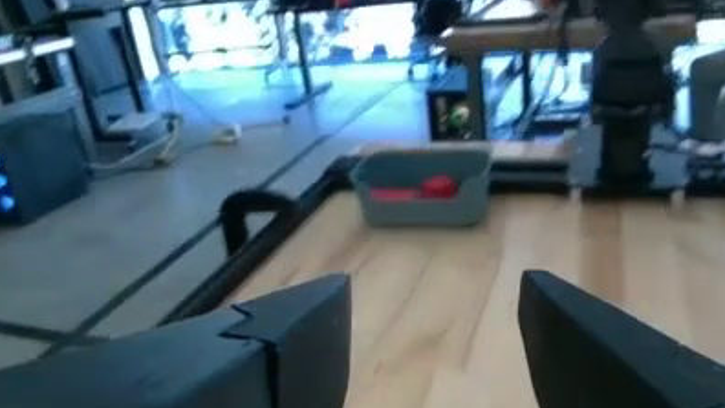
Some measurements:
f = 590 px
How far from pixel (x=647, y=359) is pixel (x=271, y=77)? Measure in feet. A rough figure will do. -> 17
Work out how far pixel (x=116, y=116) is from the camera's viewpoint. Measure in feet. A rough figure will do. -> 14
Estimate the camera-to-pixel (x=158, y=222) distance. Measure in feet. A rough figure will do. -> 10
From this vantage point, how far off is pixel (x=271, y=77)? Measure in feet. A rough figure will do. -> 17
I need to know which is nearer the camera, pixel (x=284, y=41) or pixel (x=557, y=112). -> pixel (x=557, y=112)
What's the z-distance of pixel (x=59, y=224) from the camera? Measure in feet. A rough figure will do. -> 10
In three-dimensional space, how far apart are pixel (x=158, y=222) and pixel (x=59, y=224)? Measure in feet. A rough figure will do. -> 2
